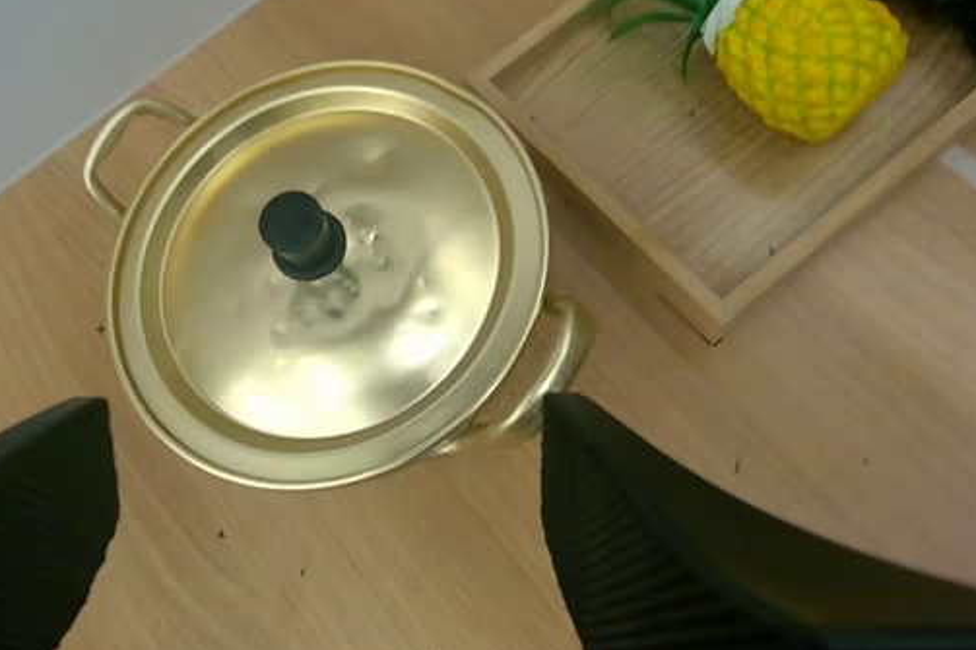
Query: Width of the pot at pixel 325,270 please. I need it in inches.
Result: 6.5
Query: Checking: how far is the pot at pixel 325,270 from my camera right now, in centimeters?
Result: 26.8
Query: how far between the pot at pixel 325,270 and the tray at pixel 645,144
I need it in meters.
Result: 0.164
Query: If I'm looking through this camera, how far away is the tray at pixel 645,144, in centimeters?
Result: 34.1
